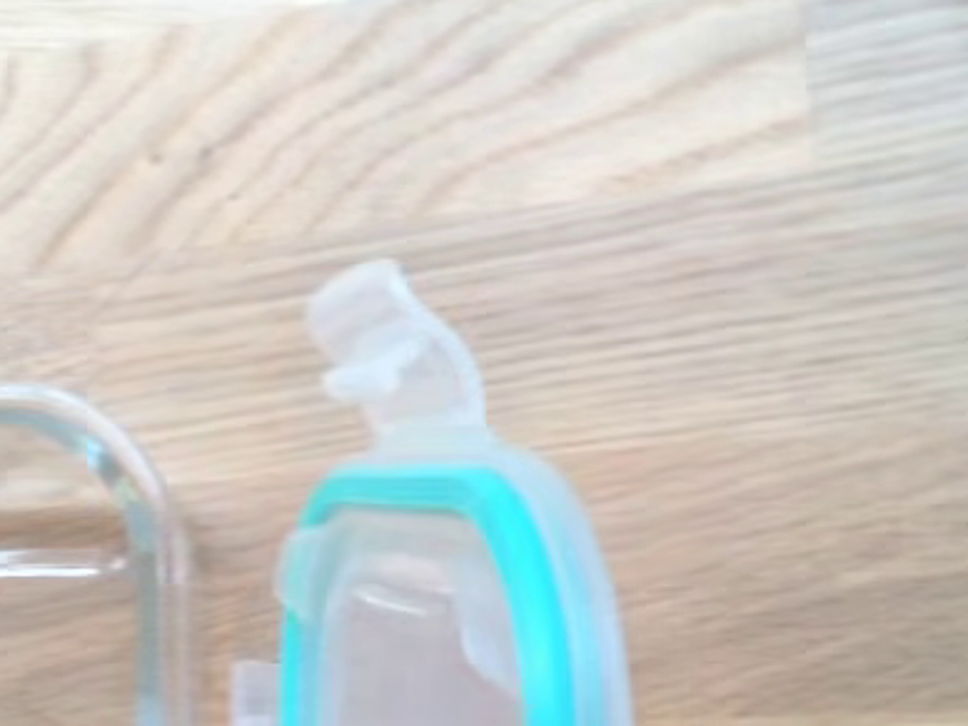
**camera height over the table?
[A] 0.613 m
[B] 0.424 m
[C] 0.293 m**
C

